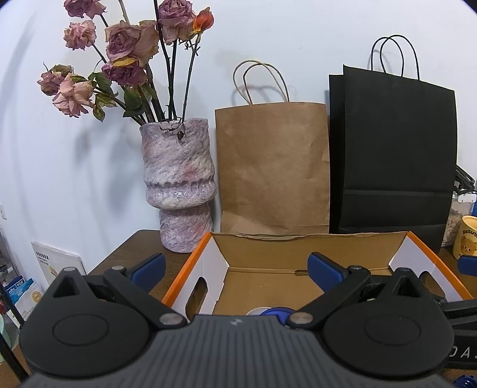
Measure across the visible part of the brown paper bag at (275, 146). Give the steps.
True size ~ 20.2 cm
Edges: (217, 150), (328, 144)
Size in pixels = sqrt((328 - 217)**2 + (150 - 144)**2) = 111 px
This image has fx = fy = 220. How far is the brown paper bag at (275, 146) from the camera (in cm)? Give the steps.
Distance from the camera = focal length * true size / size in pixels = 220 * 20.2 / 111 = 40.0 cm
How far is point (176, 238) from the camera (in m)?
0.394
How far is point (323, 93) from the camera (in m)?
0.379
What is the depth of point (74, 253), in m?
0.650
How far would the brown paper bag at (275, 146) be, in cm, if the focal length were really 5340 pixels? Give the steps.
Distance from the camera = focal length * true size / size in pixels = 5340 * 20.2 / 111 = 971.8 cm
